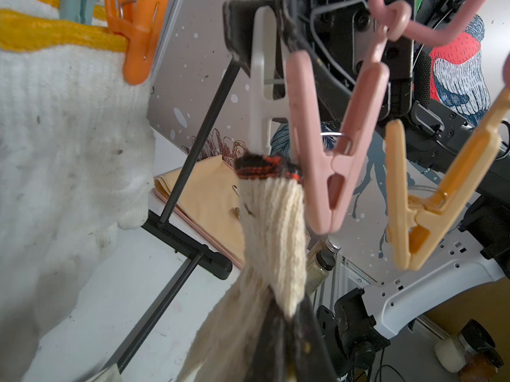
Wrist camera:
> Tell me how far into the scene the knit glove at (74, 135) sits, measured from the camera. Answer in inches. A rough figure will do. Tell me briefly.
About 5in.
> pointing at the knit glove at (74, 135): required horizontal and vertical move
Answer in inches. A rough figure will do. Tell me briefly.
That's 4in left and 2in up.
